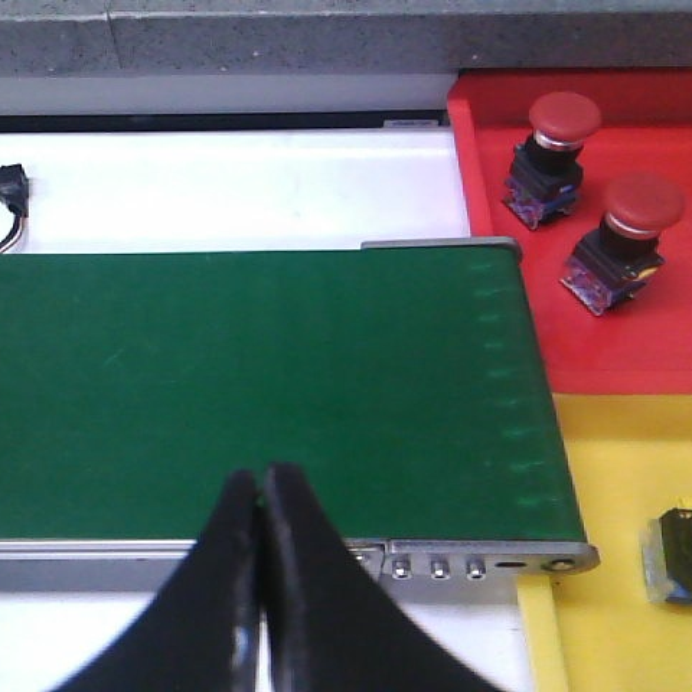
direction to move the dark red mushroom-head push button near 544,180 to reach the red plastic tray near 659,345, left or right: right
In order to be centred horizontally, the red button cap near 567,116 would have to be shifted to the left.
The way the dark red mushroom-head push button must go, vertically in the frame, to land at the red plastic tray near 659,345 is down.
